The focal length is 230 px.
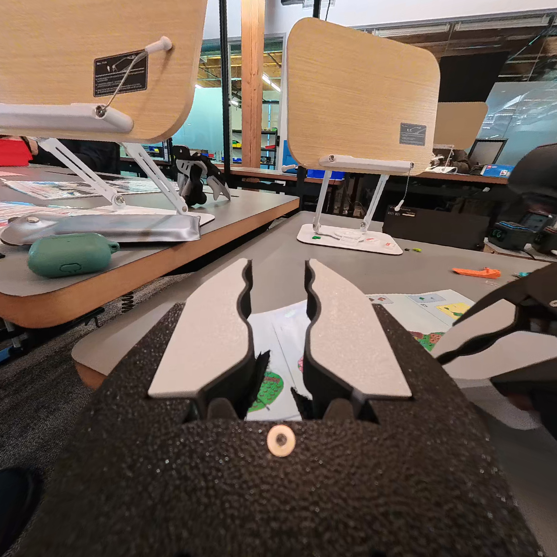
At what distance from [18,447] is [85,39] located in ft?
3.682

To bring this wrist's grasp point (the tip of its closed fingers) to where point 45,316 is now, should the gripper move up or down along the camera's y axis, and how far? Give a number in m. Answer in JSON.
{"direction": "down", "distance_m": 0.041}

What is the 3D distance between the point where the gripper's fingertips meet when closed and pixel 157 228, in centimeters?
23.0

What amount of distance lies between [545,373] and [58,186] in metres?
0.952

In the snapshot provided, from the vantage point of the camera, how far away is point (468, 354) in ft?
0.573

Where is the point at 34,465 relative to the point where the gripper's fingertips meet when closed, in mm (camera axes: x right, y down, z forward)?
(-736, 574, 561)

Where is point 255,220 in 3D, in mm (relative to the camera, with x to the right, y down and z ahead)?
(-50, -126, 510)

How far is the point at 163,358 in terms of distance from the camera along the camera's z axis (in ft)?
0.233

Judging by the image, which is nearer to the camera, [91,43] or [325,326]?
[325,326]

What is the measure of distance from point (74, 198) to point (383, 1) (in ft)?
13.804

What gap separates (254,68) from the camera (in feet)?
7.806

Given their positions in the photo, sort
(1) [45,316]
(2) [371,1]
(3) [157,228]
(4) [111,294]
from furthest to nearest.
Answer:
(2) [371,1] → (3) [157,228] → (4) [111,294] → (1) [45,316]

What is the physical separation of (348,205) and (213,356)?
2.253 m

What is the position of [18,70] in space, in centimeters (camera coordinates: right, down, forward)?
(-30.1, -24.1, 27.1)

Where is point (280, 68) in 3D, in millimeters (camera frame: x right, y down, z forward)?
(27, -3523, 3912)

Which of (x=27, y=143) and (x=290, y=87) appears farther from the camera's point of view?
(x=27, y=143)

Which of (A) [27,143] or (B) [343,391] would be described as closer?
(B) [343,391]

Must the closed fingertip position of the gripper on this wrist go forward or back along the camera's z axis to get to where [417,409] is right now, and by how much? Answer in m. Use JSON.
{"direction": "back", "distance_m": 0.085}

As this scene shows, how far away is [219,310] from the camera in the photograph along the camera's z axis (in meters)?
0.089

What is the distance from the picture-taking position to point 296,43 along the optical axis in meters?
0.393

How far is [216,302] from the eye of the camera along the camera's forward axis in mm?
93

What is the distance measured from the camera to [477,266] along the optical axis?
45.3cm

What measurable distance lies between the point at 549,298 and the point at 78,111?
0.414 metres

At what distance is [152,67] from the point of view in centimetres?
23.3

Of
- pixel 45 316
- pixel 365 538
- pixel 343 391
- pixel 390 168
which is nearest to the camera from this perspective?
pixel 365 538

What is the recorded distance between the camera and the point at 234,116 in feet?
15.358

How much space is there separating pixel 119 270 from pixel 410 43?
4501mm
